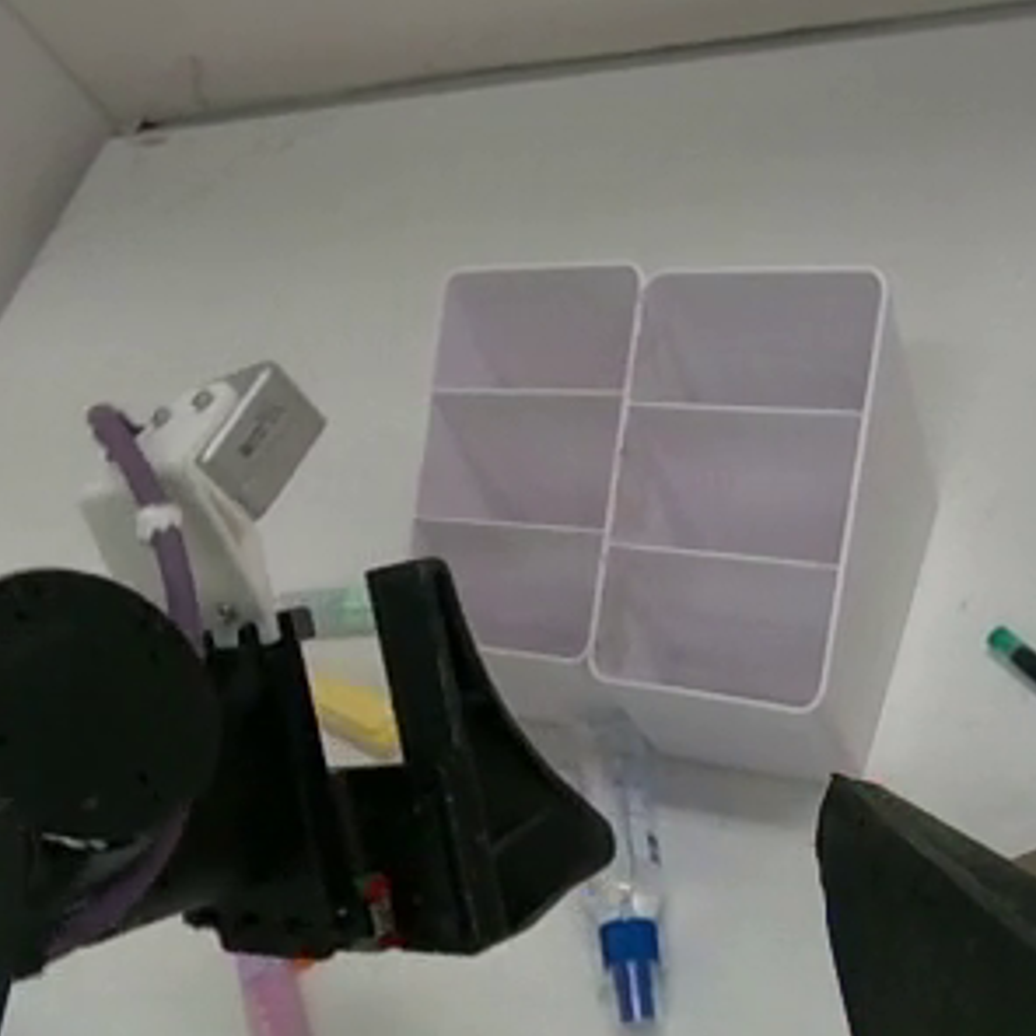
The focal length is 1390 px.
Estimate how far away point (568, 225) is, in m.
0.78
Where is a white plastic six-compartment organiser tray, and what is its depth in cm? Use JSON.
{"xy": [743, 708], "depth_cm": 50.4}
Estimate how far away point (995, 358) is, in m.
0.61
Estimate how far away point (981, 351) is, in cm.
61.3
